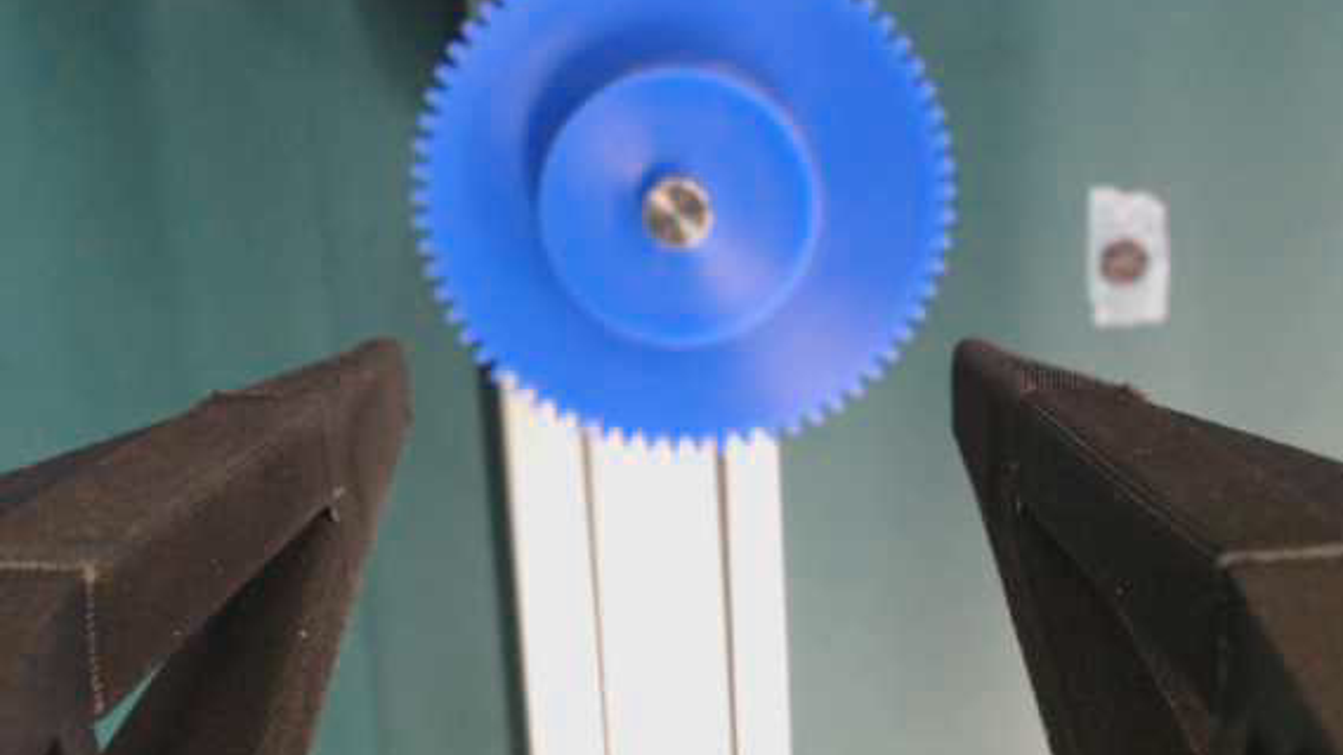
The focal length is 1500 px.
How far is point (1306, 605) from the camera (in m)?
0.091
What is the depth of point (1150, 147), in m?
0.343
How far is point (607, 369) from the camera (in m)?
0.285
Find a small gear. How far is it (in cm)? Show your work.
Position in the image: (688, 187)
Edge pixels: (416, 184), (952, 184)
Apparent span = 952 - 416 = 536 px
True span ≈ 10.0 cm
Distance = focal length · true span / apparent span = 1500 · 10.0 / 536 = 28.0 cm
